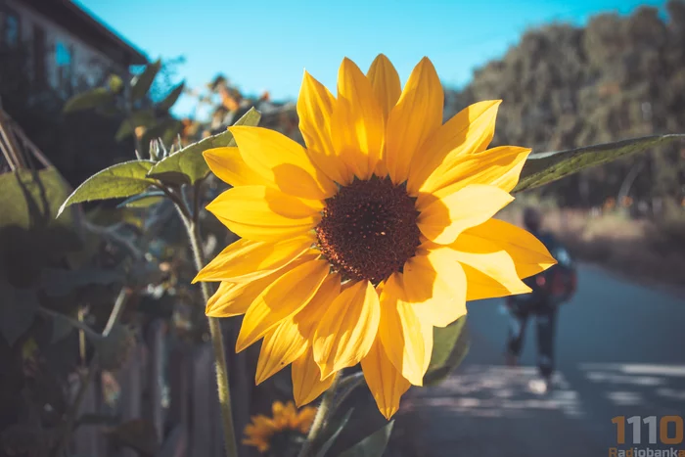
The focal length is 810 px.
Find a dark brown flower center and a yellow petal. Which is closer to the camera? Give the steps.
Dark brown flower center: pixel (369, 229), depth: about 36.6 cm
Yellow petal: pixel (413, 118), depth: about 33.0 cm
Depths: 33.0 < 36.6
Closer: yellow petal
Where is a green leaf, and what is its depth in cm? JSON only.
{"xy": [194, 157], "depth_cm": 32.3}
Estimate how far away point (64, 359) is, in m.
0.45
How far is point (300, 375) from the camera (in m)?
0.33
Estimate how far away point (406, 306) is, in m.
0.33
